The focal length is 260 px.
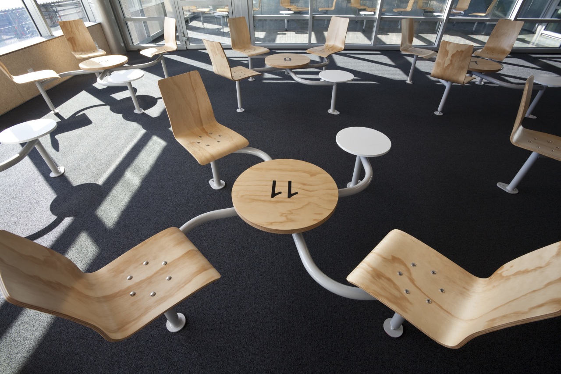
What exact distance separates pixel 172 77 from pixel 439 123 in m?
3.20

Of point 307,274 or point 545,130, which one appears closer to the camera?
point 307,274

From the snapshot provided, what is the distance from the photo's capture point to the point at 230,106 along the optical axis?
12.2 feet

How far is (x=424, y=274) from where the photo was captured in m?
1.18

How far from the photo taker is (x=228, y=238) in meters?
1.94

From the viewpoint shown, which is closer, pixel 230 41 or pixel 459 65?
pixel 459 65

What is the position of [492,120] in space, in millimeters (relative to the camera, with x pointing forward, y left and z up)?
(3439, -2798, 872)

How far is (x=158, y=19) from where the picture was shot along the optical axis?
5.51 m

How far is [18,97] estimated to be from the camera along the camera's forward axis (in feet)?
12.2

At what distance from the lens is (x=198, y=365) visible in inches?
52.4

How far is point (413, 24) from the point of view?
178 inches

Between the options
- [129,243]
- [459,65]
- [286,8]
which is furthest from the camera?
[286,8]

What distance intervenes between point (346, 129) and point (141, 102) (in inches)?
126

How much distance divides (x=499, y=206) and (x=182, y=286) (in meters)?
2.53

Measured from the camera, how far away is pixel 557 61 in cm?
536

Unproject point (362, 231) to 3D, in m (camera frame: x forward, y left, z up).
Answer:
(1.99, -0.62, -0.34)

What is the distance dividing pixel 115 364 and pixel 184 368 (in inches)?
13.9

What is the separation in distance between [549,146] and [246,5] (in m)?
5.49

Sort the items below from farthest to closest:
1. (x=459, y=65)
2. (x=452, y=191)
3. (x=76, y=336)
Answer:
(x=459, y=65)
(x=452, y=191)
(x=76, y=336)

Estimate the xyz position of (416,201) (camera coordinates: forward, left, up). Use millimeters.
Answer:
(2256, -1172, -125)

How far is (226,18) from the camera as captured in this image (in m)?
5.68

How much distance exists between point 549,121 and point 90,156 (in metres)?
5.58

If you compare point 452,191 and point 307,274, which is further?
point 452,191
